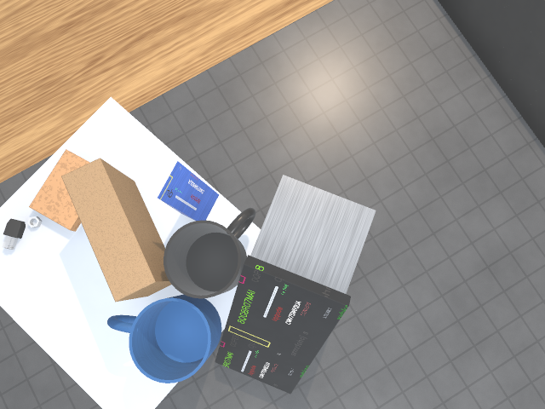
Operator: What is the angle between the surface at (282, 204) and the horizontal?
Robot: Around 0°.
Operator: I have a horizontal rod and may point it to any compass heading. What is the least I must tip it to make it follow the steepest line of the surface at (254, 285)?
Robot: Around 52°.
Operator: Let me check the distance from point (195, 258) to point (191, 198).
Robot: Around 8 cm.
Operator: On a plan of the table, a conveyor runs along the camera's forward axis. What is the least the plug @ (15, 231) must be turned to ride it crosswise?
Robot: Around 76°.
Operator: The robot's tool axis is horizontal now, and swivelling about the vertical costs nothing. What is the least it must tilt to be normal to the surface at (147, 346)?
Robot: Around 0°.
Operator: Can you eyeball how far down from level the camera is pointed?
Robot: Around 81°.
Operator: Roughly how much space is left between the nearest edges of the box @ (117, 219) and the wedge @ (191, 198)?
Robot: Around 4 cm.
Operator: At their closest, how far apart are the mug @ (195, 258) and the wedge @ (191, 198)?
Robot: Around 1 cm.
